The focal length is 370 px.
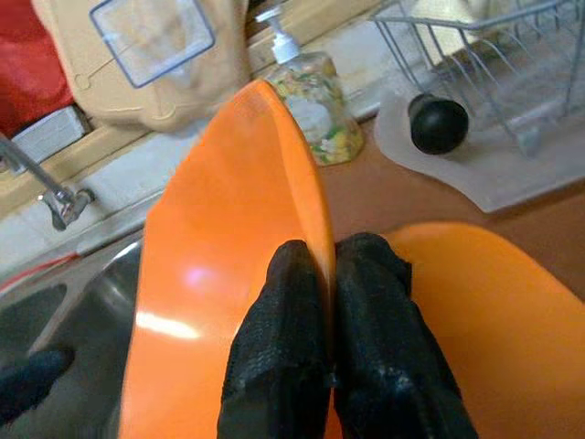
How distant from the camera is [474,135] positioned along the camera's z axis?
31.4 cm

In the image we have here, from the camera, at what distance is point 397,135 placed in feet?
1.300

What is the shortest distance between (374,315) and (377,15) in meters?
0.511

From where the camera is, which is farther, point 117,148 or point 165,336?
point 117,148

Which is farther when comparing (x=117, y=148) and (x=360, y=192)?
(x=117, y=148)

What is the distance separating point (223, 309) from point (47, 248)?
2.093ft

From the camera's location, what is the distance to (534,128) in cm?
28.7

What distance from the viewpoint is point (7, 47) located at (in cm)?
55.3

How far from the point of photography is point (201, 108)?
1.750ft

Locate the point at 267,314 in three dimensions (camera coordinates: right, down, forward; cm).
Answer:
(-0.5, 1.8, 6.8)

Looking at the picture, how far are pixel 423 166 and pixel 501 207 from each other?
0.283 ft

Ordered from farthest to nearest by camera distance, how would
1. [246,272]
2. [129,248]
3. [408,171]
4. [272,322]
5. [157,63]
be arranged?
1. [129,248]
2. [157,63]
3. [408,171]
4. [246,272]
5. [272,322]

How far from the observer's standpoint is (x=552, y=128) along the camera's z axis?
0.948 ft

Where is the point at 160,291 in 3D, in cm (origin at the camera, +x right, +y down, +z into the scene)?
(-8.6, 4.8, 23.8)

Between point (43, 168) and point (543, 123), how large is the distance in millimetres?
656

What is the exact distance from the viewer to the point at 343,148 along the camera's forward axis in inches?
17.00

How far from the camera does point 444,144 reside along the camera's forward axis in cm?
30.9

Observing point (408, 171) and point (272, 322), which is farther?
point (408, 171)

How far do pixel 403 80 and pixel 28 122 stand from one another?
596 millimetres

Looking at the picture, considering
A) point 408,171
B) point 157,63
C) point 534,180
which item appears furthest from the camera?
point 157,63

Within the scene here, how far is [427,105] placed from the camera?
0.308 m

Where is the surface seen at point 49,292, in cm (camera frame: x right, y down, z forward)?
(-40.4, 12.6, 61.1)

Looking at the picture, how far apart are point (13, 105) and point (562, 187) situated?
738mm
